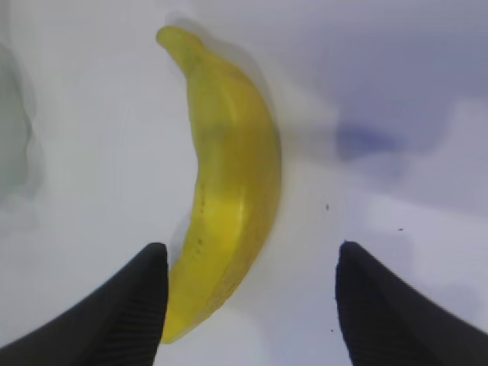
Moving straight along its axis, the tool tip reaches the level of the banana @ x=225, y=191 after 4 centimetres.
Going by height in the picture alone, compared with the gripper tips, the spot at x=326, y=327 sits lower.
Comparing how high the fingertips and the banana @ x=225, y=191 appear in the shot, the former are lower.
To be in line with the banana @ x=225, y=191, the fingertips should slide 1 centimetre to the left.
